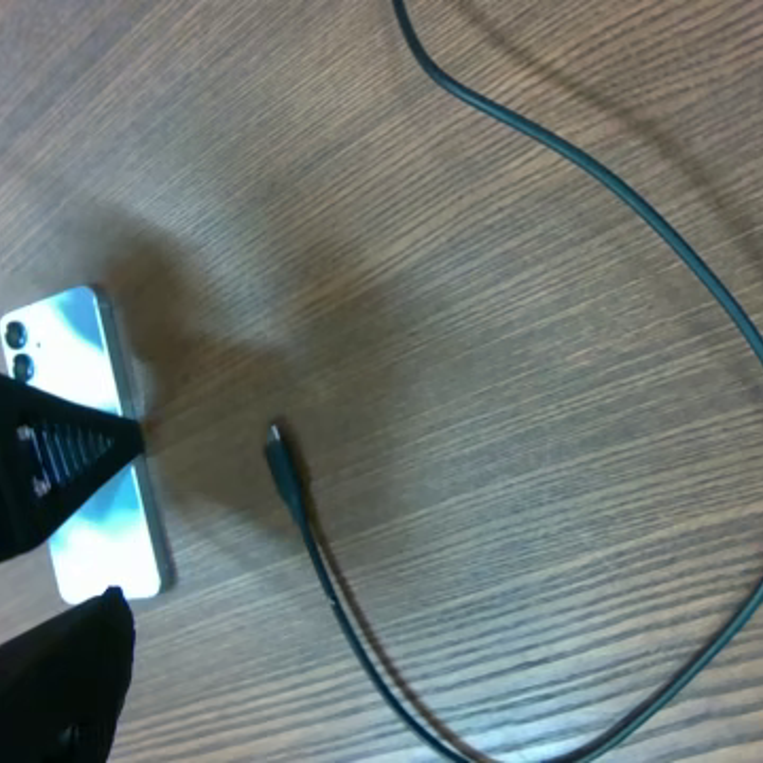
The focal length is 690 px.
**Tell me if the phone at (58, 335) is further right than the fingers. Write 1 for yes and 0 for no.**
0

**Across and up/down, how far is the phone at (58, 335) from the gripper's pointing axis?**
left 19.3 cm, down 4.4 cm

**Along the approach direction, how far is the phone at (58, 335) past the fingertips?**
~22.9 cm

